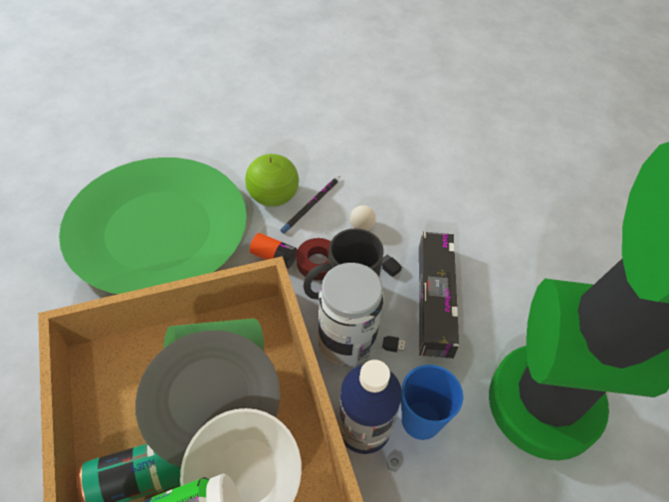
Input: how far away is the plug at pixel [390, 266] from the camera in this shot
Output: 85.0 cm
Input: how far away is the point at [63, 252] from the camera in this shot
Output: 83.3 cm
Input: Depth to the cup at pixel [429, 400], please.
Output: 72.9 cm
Input: Please report the distance between the lens and the can at pixel [125, 476].
Output: 62.5 cm
